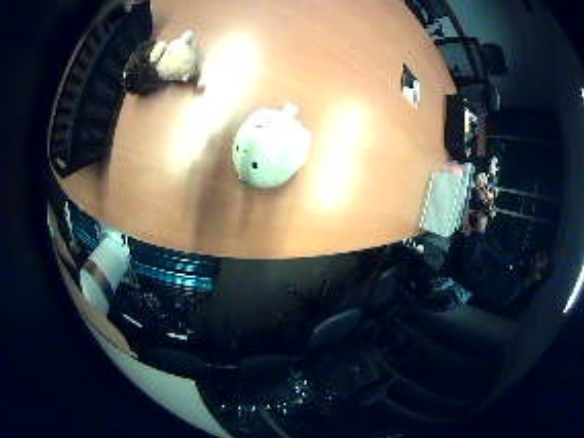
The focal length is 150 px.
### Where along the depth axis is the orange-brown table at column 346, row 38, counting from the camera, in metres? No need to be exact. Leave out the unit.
0.21

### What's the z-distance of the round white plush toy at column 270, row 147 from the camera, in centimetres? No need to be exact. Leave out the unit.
19

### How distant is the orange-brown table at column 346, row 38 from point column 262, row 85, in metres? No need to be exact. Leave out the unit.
0.31

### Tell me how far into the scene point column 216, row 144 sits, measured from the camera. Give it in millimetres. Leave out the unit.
259

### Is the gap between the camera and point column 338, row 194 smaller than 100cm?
Yes.

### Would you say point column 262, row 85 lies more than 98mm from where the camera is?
Yes.

